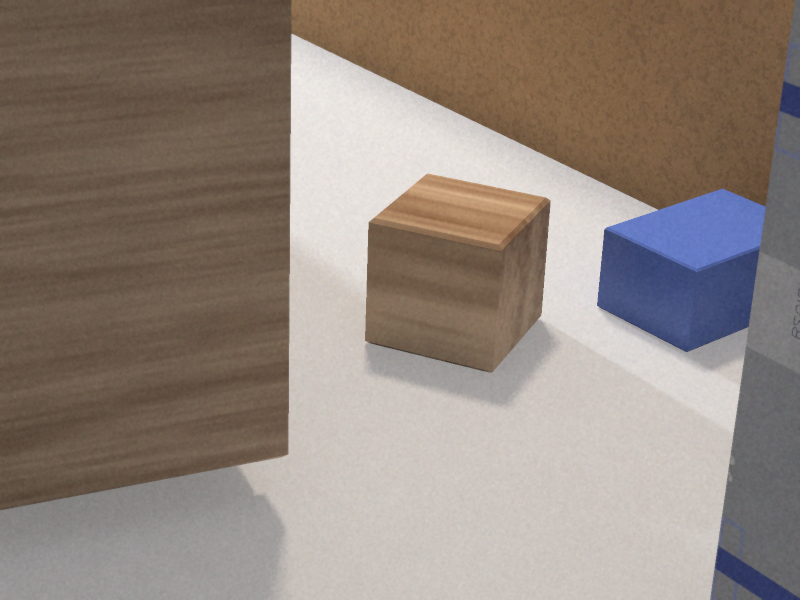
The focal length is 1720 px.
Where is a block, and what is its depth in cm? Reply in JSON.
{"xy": [456, 271], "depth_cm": 36.7}
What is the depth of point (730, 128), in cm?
43.1
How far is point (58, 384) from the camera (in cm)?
29.4
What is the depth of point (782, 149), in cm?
24.6
